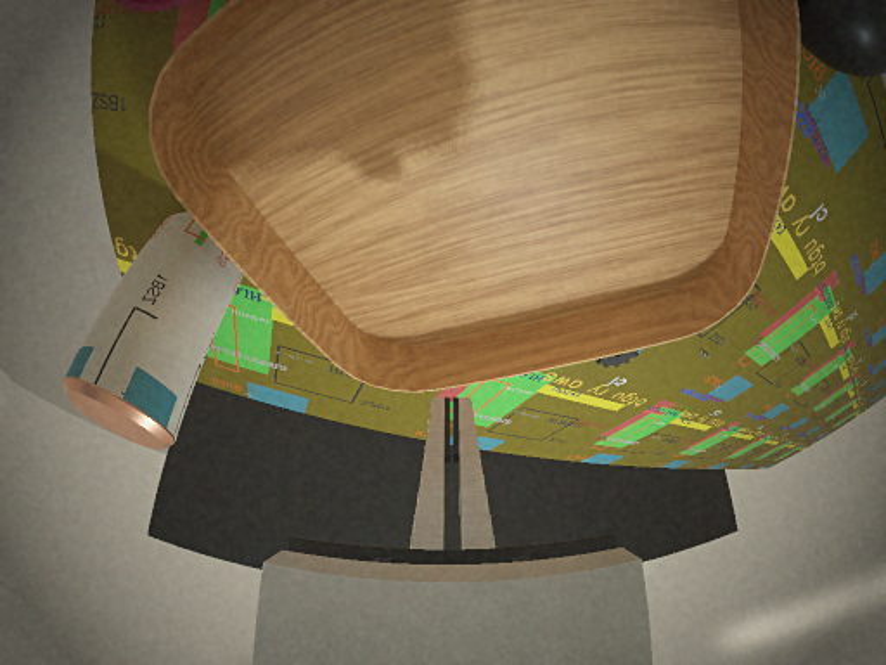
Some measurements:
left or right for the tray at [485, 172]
right

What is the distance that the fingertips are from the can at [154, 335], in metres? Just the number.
0.134

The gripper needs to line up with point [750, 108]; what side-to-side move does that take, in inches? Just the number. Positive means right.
+5.6

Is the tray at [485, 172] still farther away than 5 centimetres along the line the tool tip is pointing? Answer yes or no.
yes

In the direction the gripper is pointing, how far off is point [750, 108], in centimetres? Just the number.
7.7

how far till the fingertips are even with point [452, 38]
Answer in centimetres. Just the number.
8.5

